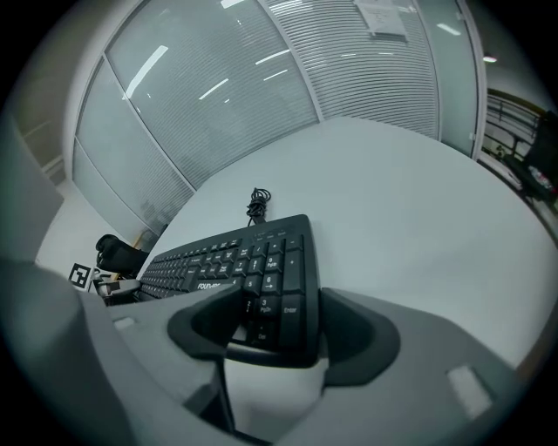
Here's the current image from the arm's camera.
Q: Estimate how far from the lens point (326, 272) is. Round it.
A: 12 cm, roughly.
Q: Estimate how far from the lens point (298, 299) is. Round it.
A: 10 cm, roughly.
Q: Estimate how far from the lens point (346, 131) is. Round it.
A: 38 cm, roughly.
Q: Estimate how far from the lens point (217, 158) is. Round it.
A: 83 cm, roughly.
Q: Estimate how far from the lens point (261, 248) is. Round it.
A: 13 cm, roughly.
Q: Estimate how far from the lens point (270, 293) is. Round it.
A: 10 cm, roughly.
